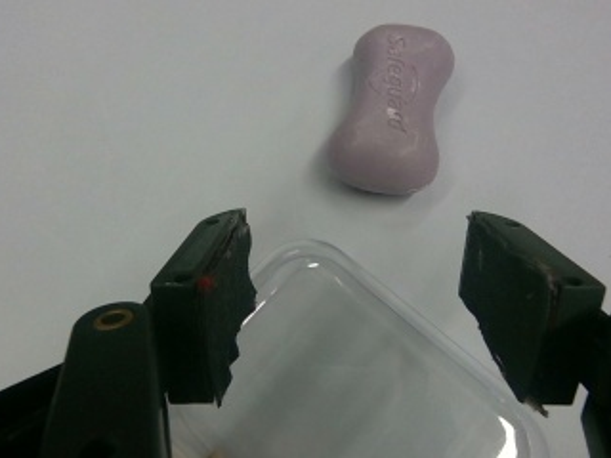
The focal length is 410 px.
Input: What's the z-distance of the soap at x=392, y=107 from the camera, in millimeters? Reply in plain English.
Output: The distance between the lens and the soap at x=392, y=107 is 182 millimeters.
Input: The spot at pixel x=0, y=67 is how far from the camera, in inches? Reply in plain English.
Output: The distance between the lens and the spot at pixel x=0, y=67 is 10.1 inches.
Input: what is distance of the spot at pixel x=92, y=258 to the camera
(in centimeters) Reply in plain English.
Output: The spot at pixel x=92, y=258 is at a depth of 20.1 centimeters.
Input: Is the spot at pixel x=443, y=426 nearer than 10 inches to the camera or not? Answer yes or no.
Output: Yes.
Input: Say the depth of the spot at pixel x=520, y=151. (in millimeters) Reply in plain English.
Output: The spot at pixel x=520, y=151 is at a depth of 204 millimeters.
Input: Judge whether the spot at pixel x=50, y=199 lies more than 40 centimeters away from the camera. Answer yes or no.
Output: No.
